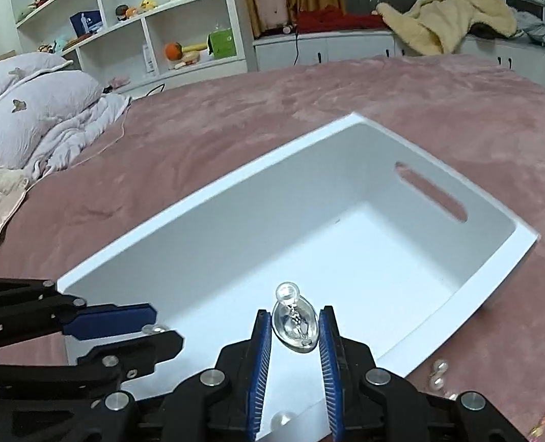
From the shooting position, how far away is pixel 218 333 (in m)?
0.257

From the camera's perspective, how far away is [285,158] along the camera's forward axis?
0.785 ft

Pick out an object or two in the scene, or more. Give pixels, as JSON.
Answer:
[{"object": "clear crystal earring", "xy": [295, 327]}]

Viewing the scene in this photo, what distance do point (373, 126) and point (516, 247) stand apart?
0.495ft

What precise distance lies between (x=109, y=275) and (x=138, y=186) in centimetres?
26.9

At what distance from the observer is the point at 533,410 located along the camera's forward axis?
134mm

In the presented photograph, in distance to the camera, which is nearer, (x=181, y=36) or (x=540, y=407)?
(x=540, y=407)

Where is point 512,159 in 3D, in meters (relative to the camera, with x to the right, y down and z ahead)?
(0.333, -0.093, 0.338)

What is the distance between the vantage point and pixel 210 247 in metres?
0.251

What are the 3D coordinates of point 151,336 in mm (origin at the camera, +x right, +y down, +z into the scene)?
(-63, 59, 145)

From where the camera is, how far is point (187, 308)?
0.276 meters

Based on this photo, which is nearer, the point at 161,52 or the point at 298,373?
the point at 298,373

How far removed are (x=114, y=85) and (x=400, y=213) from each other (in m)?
1.476

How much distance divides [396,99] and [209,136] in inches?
15.74

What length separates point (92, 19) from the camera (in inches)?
41.46

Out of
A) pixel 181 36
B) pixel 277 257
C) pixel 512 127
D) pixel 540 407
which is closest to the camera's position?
pixel 540 407

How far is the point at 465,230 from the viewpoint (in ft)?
0.663

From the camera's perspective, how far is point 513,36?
1192 mm
